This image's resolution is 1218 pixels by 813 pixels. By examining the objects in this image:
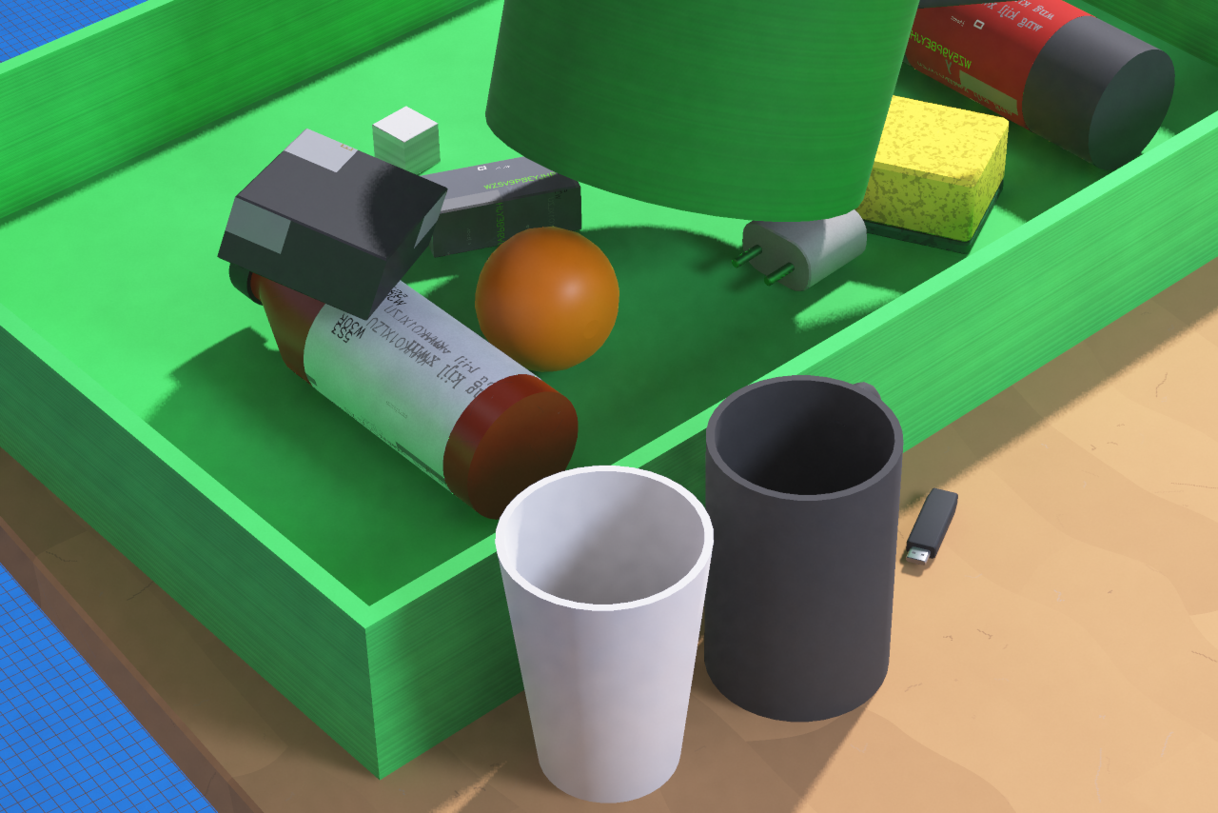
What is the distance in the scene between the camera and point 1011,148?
4.323ft

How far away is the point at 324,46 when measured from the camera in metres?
1.372

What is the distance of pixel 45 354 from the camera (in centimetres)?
108.9

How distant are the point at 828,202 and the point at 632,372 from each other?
0.113m

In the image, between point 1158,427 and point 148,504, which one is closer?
point 148,504

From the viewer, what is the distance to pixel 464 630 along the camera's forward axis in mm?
1005

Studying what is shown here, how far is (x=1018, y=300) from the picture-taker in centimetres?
115.6

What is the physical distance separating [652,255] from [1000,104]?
18.7 centimetres

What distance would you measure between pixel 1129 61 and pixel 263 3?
1.330ft

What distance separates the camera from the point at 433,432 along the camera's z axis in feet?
3.599

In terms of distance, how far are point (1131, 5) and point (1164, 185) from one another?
0.755 feet

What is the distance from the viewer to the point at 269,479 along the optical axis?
1140 millimetres

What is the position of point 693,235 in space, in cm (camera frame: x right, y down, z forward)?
(3.8, -7.7, 126.7)

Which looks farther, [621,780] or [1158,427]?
[1158,427]

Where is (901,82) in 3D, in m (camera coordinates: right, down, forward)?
(0.142, -0.157, 1.363)

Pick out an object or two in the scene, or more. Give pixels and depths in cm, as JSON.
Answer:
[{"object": "cup", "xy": [606, 655], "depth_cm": 94.5}, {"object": "charger", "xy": [802, 248], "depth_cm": 121.6}]

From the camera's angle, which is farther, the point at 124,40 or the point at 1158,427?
the point at 124,40

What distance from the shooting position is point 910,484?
1.136m
